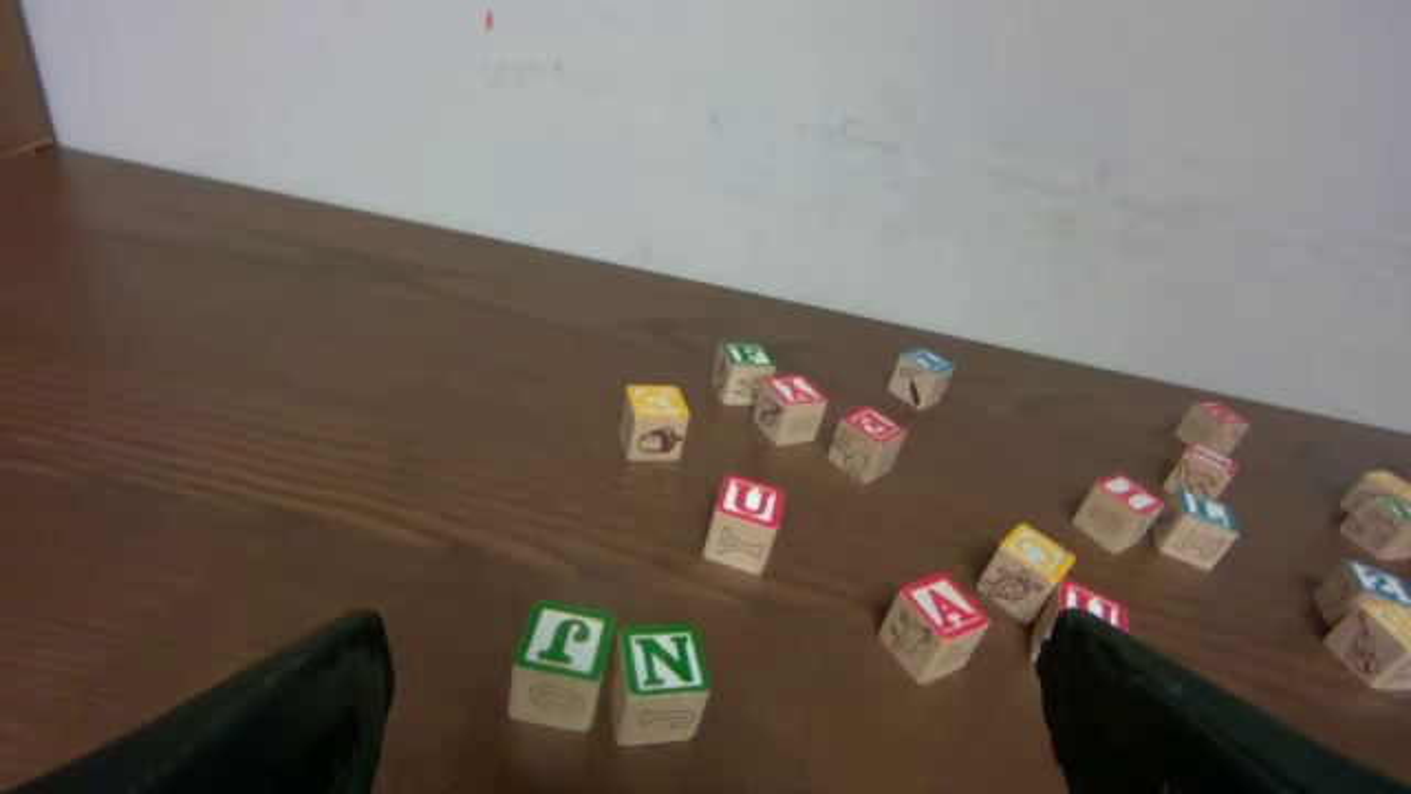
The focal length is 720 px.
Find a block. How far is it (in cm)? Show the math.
Location: (561, 662)
Endpoints: (548, 723), (572, 606)
Size in pixels = sqrt((572 - 548)^2 + (723 - 606)^2) = 119 px
Real size ≈ 4.0 cm
Distance = focal length * real size / size in pixels = 720 * 4.0 / 119 = 24.2 cm
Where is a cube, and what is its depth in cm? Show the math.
Location: (658, 671)
Endpoints: (661, 625), (661, 742)
Size in pixels = 742 - 625 = 117 px
Real size ≈ 4.0 cm
Distance = focal length * real size / size in pixels = 720 * 4.0 / 117 = 24.6 cm
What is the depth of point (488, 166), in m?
0.563
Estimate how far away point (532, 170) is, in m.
0.563
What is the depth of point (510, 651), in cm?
27.6
